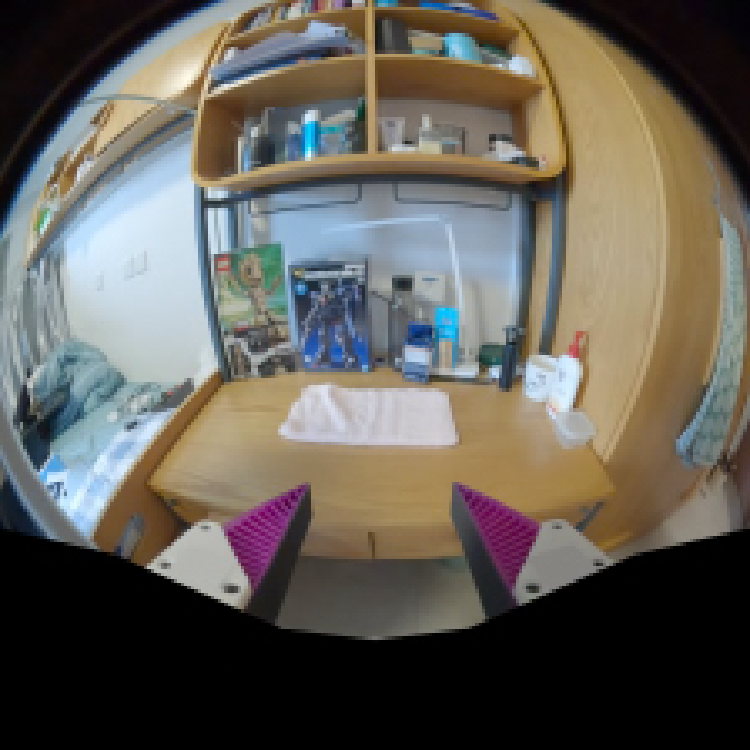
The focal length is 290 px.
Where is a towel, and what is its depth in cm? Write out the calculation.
Pixel: (369, 416)
Edge pixels: (290, 411), (454, 421)
Apparent span = √((454 − 290)² + (421 − 411)²) = 164 px
Physical span ≈ 35.6 cm
Distance = focal length × physical span / apparent span = 290 × 35.6 / 164 = 63.0 cm
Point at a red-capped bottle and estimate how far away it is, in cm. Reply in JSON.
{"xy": [577, 349], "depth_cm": 50.6}
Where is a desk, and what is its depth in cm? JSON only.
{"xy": [252, 470], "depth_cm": 48.5}
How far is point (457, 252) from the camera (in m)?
0.794
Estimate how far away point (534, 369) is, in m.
0.626
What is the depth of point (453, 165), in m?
0.485
